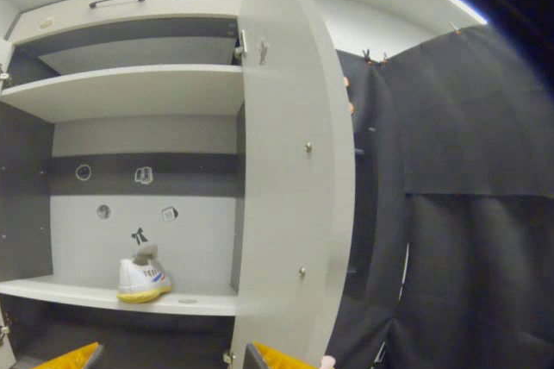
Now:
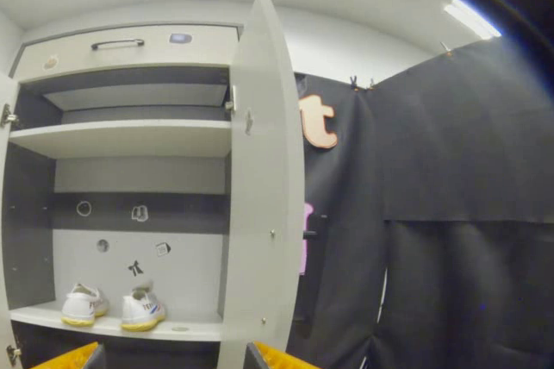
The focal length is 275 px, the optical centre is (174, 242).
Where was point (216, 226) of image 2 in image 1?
[229, 188]
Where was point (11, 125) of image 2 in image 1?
[3, 83]
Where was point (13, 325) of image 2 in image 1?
[0, 299]
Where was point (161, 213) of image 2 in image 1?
[167, 175]
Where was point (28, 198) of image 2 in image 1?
[21, 161]
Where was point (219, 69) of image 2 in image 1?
[226, 20]
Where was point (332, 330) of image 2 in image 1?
[351, 311]
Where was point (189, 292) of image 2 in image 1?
[198, 261]
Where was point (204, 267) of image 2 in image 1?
[216, 233]
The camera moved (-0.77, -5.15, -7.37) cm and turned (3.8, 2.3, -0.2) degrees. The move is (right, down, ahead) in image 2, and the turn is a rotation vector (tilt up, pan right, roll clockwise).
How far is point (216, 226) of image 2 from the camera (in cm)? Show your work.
In image 1: (229, 188)
Lens distortion: too large to triangulate
Depth ≈ 73.2 cm
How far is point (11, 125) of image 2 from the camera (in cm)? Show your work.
In image 1: (3, 83)
Lens distortion: too large to triangulate
Depth ≈ 47.3 cm
